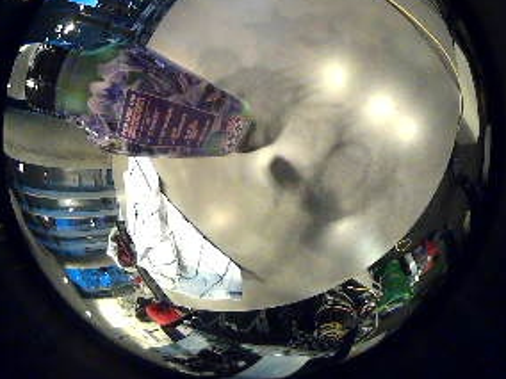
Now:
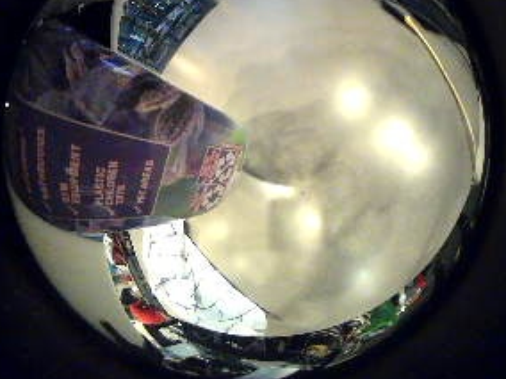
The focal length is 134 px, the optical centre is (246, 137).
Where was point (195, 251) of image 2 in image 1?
[170, 208]
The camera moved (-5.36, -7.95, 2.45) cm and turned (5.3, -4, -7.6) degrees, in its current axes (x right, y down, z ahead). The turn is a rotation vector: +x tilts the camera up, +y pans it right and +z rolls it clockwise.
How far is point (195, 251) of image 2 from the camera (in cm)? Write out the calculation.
Same point in image 1: (170, 208)
Lens distortion: too large to triangulate
Depth ≈ 19.6 cm
